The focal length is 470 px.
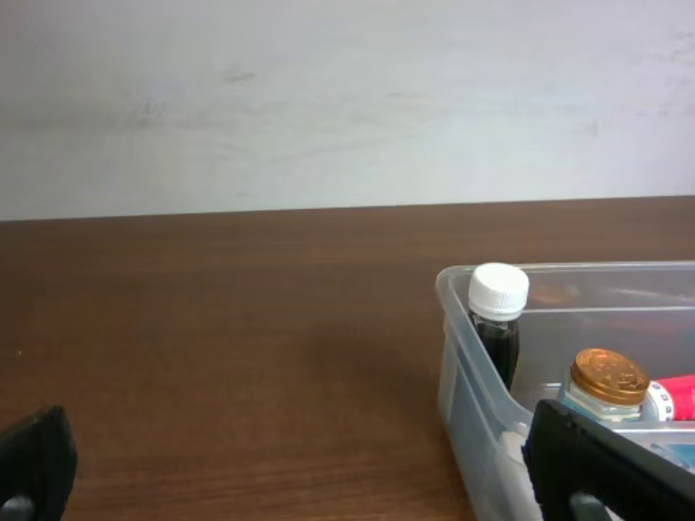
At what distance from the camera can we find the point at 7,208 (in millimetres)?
576

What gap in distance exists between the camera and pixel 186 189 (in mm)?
600

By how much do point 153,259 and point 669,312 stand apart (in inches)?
18.32

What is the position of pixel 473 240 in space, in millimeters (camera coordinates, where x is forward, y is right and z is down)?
(569, 146, -24)

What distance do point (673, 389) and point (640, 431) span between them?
0.211 ft

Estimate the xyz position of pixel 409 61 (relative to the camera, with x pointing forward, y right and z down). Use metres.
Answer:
(0.568, 0.073, -0.236)

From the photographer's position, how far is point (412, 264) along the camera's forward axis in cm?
51.2

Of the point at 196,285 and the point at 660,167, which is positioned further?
the point at 660,167

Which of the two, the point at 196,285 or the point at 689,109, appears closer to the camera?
the point at 196,285

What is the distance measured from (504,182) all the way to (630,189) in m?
0.186

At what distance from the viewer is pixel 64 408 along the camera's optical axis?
1.032ft

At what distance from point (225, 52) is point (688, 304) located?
496mm

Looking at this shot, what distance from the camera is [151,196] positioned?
0.598 meters

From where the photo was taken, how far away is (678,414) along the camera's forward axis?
0.308 m

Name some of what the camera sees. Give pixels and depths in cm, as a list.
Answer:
- white-capped bottle (499, 312): 26.1 cm

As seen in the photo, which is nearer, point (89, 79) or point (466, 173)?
point (89, 79)

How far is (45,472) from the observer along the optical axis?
0.263 feet

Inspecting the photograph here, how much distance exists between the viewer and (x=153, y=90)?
539 millimetres
